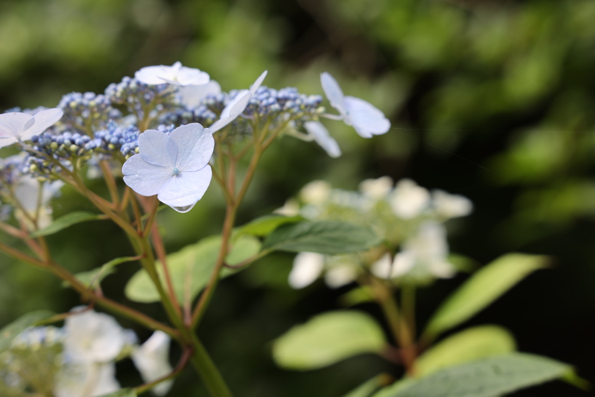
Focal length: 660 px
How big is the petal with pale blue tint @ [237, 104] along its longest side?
about 0.027 meters

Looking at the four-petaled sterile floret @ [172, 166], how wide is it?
about 0.029 meters

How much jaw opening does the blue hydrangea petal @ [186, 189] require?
about 0.017 meters

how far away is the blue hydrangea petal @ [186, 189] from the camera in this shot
about 0.200 meters

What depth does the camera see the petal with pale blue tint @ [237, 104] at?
about 0.217 meters

